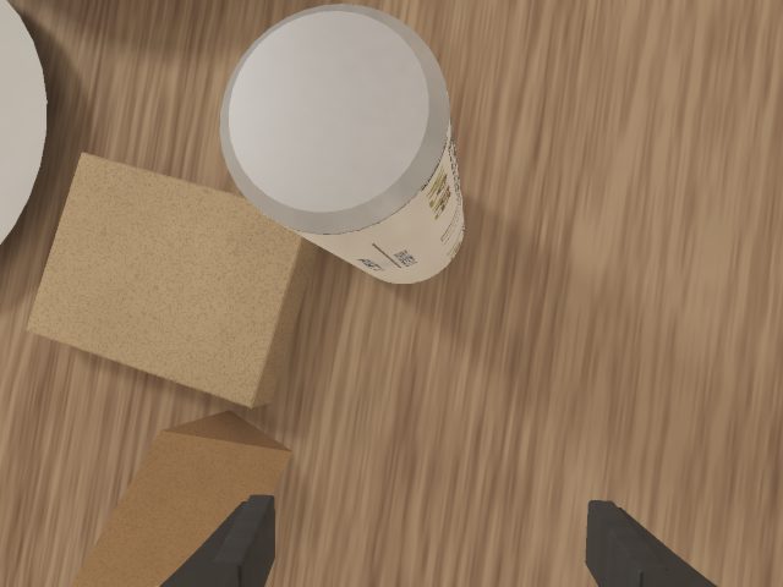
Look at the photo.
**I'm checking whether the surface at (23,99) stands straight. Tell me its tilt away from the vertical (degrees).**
approx. 67°

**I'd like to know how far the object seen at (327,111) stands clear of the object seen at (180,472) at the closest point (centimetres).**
approx. 8.7 centimetres

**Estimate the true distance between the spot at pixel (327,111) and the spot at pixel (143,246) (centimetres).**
approx. 15.7 centimetres

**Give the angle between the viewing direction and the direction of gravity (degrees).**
approx. 10°

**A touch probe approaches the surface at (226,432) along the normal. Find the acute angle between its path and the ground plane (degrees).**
approx. 0°

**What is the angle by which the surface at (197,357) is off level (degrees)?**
approx. 0°

